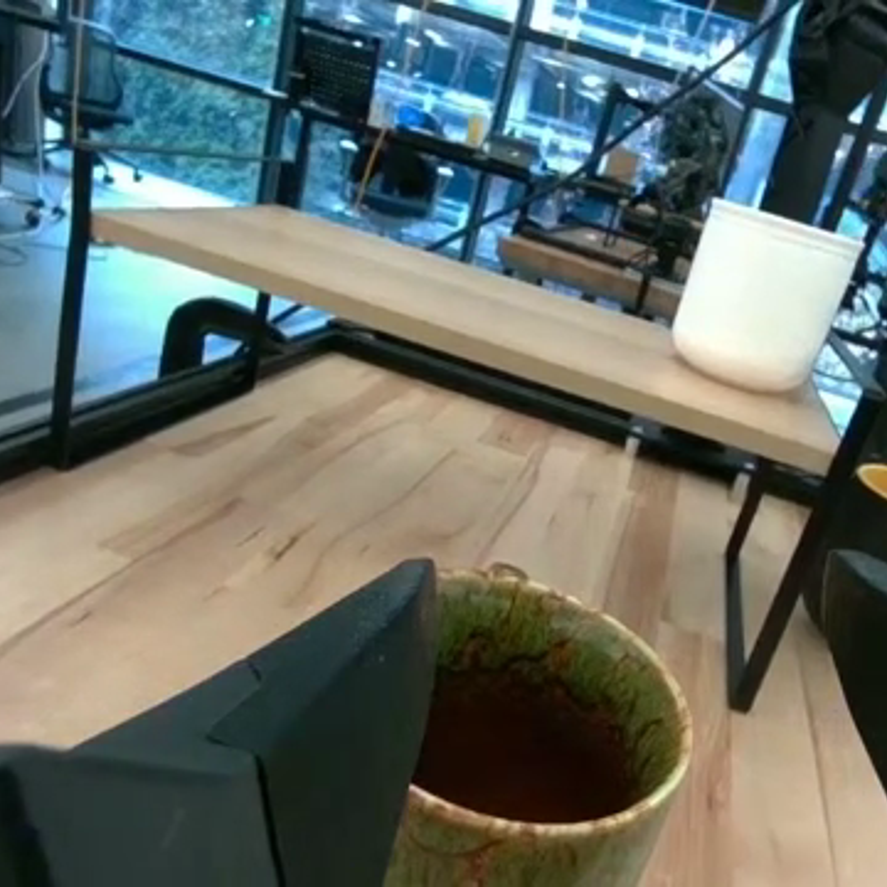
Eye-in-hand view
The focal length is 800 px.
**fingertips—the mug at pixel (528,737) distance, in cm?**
16.0

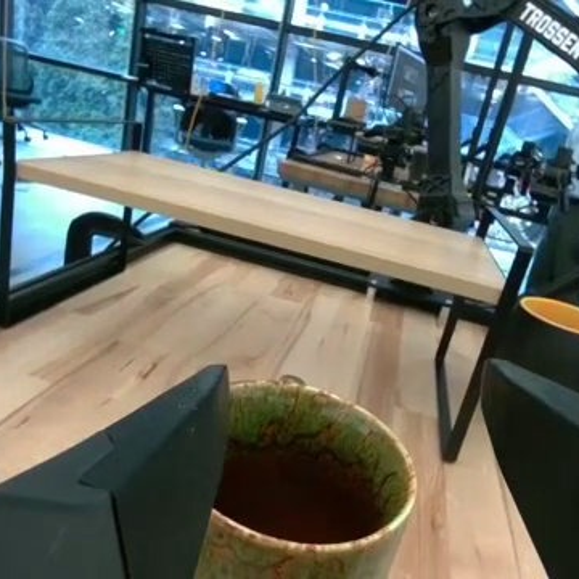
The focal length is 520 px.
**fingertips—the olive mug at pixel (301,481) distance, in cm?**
16.1

